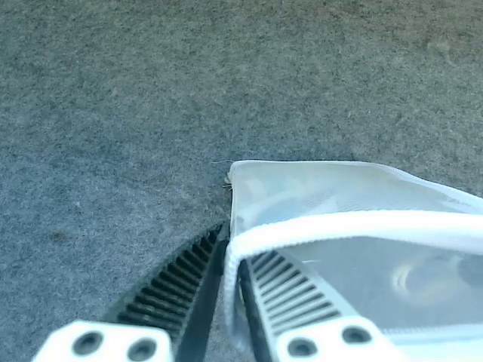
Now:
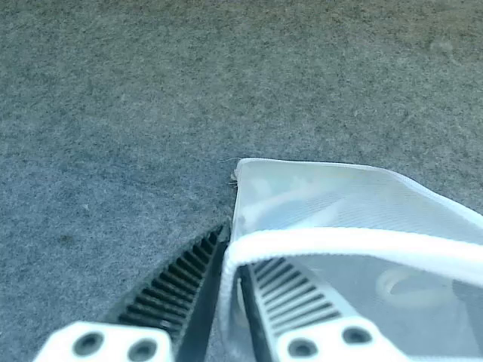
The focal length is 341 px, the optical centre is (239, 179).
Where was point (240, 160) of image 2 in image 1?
[233, 162]
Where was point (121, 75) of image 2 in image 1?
[112, 67]
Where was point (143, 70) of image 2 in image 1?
[135, 63]
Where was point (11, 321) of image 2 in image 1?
[5, 317]
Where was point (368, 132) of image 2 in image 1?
[361, 133]
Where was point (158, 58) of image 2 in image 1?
[150, 50]
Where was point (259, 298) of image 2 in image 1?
on the gripper
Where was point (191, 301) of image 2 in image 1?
on the gripper
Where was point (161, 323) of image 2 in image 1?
on the gripper
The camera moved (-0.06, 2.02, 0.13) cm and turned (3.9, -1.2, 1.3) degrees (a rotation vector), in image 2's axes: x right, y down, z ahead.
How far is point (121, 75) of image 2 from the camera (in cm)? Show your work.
In image 1: (112, 67)
Lens distortion: small
With the camera's turn undone = (112, 67) rotated by (-3.9, 1.2, -1.3) degrees = (120, 96)
Shift in y = 96 − 75 = 21 px
Pixels from centre = 96 − 179 = -83 px
Depth = (focal length × move down − pixels from centre × move ahead) ÷ shift = (341 × 2.02 − (-83) × 0.13) ÷ 21 = (688.82 − (-10.79)) ÷ 21 = 699.61 ÷ 21 = 33.3 cm
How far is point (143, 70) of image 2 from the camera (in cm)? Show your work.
In image 1: (135, 63)
Lens distortion: small
With the camera's turn undone = (135, 63) rotated by (-3.9, 1.2, -1.3) degrees = (142, 91)
Shift in y = 91 − 70 = 21 px
Pixels from centre = 91 − 179 = -88 px
Depth = (focal length × move down − pixels from centre × move ahead) ÷ shift = (341 × 2.02 − (-88) × 0.13) ÷ 21 = (688.82 − (-11.44)) ÷ 21 = 700.26 ÷ 21 = 33.3 cm
